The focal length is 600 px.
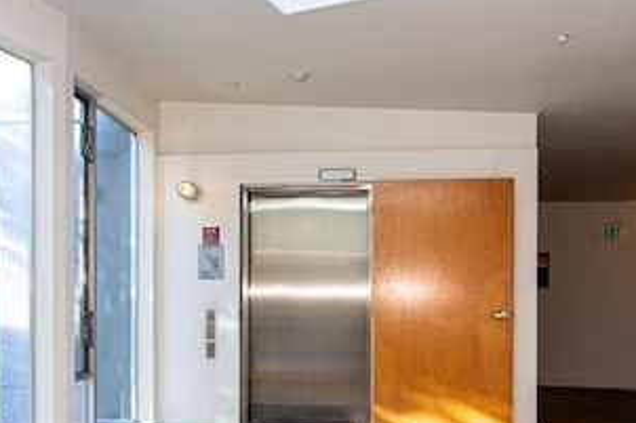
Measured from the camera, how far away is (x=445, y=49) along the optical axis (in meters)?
3.71

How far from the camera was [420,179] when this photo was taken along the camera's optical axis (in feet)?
15.5

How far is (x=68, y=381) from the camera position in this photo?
342 centimetres

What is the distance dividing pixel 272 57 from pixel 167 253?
1.85m

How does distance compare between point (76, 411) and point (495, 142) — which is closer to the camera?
point (76, 411)

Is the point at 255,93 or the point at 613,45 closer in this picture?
the point at 613,45

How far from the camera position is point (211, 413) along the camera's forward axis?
4.71 m

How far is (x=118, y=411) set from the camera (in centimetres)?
443

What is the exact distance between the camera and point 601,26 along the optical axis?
3.35 metres

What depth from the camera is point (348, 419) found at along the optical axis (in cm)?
480

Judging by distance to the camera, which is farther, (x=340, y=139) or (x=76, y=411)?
(x=340, y=139)

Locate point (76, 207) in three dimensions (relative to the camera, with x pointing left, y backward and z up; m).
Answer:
(1.49, -3.89, 0.00)

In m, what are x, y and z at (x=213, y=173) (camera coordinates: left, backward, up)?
(0.81, -4.94, 0.27)

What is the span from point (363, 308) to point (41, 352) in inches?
95.3

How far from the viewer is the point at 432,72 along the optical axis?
407cm

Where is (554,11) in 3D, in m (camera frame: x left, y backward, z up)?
(-1.22, -3.21, 1.01)

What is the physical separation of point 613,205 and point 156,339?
6045 mm

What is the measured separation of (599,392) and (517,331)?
340 centimetres

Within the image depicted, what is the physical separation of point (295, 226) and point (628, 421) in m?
3.49

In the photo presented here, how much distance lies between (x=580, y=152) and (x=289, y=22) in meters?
3.54

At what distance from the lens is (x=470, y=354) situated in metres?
4.50
